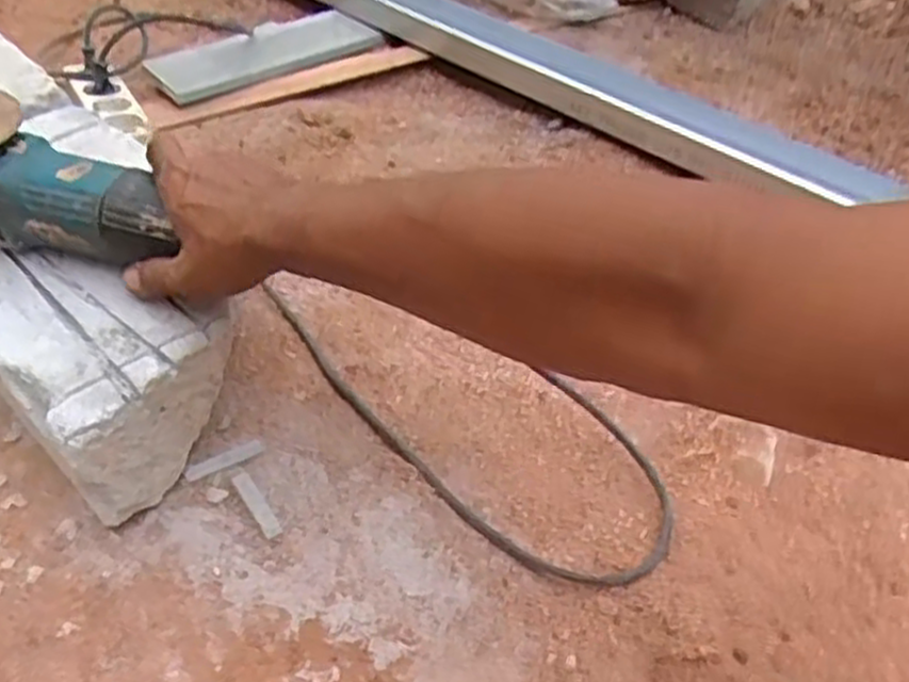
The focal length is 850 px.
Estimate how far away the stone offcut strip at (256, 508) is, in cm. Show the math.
Edge pixels: (237, 473), (277, 536)
Physical size ~ 5.2 cm
Size in pixels = sqrt((277 - 237)**2 + (536 - 473)**2) = 75 px
Depth = focal length * physical size / size in pixels = 850 * 5.2 / 75 = 58.9 cm
